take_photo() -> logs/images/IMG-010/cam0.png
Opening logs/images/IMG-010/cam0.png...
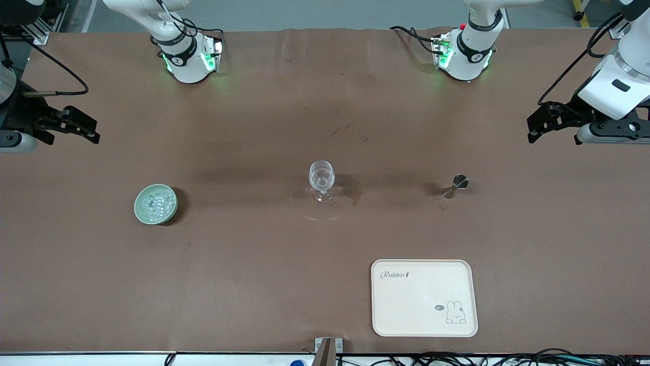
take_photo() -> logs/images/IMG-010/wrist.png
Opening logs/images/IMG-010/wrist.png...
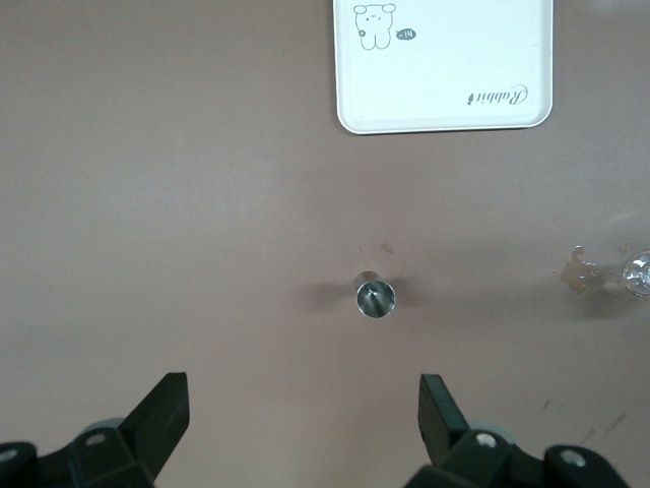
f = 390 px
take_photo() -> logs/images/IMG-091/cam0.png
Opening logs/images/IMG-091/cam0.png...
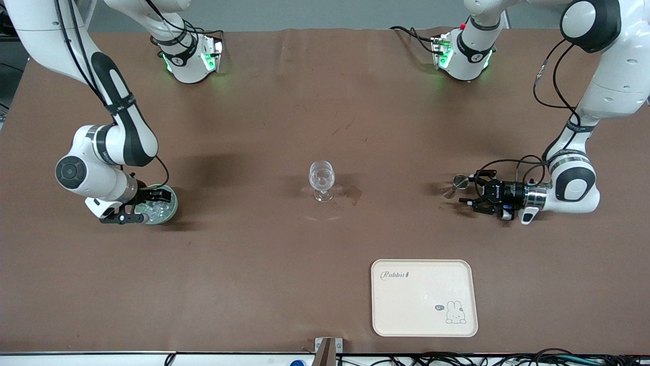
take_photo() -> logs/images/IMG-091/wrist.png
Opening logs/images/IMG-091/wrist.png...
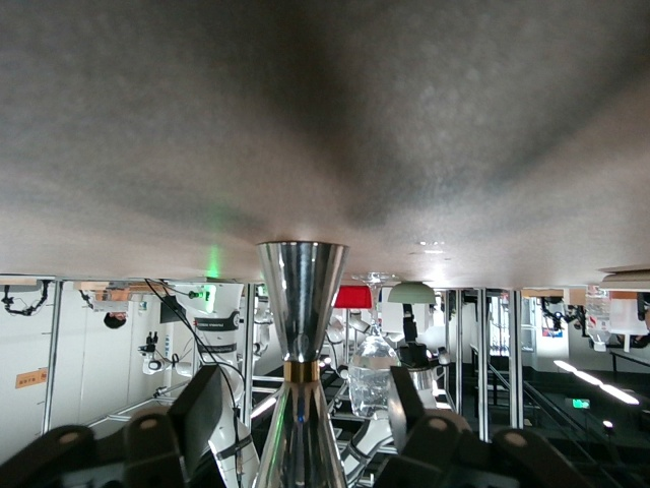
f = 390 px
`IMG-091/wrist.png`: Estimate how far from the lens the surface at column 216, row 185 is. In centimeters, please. About 7.7 centimetres from the camera.
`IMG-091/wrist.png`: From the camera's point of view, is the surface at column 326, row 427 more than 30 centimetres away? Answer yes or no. no
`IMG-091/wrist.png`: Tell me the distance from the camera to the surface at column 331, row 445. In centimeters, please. It's roughly 15.0 centimetres from the lens.
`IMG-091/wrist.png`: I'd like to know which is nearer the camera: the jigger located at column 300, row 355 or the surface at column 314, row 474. The surface at column 314, row 474, I think.
